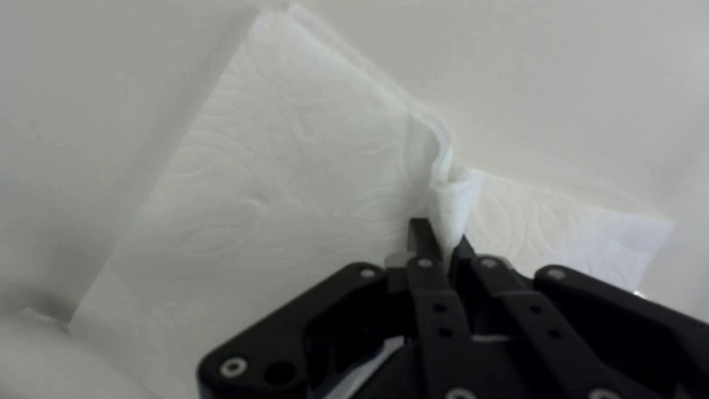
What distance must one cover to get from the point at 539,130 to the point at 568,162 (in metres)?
0.022

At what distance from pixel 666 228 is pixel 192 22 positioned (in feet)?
0.788

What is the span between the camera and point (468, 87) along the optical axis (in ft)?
0.573

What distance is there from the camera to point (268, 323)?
9.9 centimetres

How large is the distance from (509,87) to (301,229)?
0.365 ft

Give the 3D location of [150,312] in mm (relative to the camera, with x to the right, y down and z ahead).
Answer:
(-99, 53, 194)

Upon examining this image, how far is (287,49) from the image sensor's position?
0.171 metres

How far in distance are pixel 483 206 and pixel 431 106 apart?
0.056 metres

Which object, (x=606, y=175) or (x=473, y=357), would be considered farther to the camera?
(x=606, y=175)

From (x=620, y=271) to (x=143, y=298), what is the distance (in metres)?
0.237

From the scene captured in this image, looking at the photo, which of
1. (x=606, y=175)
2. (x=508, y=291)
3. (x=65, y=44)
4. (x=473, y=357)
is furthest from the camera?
(x=606, y=175)

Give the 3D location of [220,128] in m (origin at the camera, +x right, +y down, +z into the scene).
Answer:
(-0.059, -0.031, 0.176)

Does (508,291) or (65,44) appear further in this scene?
(65,44)

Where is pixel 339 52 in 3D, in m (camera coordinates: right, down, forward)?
(-0.008, -0.064, 0.175)

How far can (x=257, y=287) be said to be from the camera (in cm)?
19.0

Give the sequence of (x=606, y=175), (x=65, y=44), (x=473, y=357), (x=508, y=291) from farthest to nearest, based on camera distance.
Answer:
(x=606, y=175) > (x=65, y=44) > (x=508, y=291) > (x=473, y=357)

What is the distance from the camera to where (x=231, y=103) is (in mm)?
175

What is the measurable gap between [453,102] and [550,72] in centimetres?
4.3

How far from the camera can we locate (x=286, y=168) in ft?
0.596

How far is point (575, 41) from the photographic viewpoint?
172 millimetres

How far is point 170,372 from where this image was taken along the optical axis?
201mm

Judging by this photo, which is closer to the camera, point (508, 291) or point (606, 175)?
point (508, 291)

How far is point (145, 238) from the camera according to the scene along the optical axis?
7.30 inches
